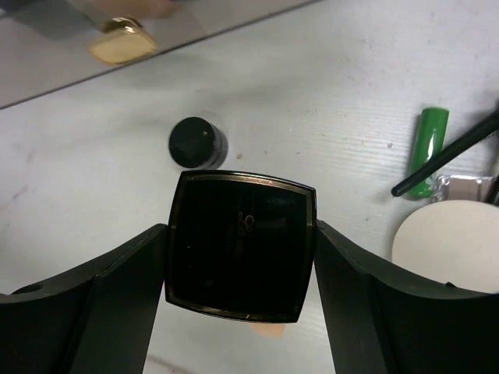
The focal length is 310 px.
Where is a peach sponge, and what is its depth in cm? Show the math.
Pixel: (269, 329)
Opposite edges: (255, 330), (284, 330)
Span in the image = 284 - 255 = 29 px
Physical span ≈ 2.6 cm
Distance = focal length · physical span / span in the image = 310 · 2.6 / 29 = 27.8 cm
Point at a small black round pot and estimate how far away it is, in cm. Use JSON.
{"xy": [196, 142], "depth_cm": 26.4}
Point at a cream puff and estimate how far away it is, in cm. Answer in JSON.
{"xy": [448, 234], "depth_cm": 23.4}
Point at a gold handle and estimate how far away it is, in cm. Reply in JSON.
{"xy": [123, 43], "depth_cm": 18.0}
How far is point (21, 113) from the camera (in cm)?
36.0
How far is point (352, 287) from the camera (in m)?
0.09
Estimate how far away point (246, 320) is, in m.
0.13
